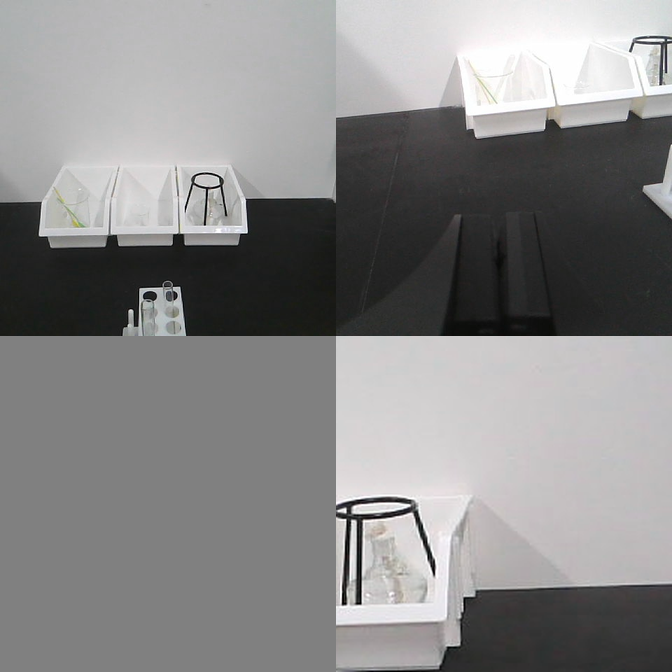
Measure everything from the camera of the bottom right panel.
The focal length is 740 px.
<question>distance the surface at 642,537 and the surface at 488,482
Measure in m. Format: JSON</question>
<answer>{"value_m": 0.187}</answer>
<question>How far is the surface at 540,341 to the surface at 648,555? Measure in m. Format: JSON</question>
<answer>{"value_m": 0.269}</answer>
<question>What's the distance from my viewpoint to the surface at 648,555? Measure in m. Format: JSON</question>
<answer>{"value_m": 0.845}</answer>
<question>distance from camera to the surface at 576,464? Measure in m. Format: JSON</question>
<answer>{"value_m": 0.826}</answer>
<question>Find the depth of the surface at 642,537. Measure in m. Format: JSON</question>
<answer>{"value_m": 0.840}</answer>
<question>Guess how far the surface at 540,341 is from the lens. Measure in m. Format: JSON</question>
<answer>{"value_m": 0.798}</answer>
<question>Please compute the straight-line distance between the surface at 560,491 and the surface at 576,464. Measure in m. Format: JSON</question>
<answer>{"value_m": 0.036}</answer>
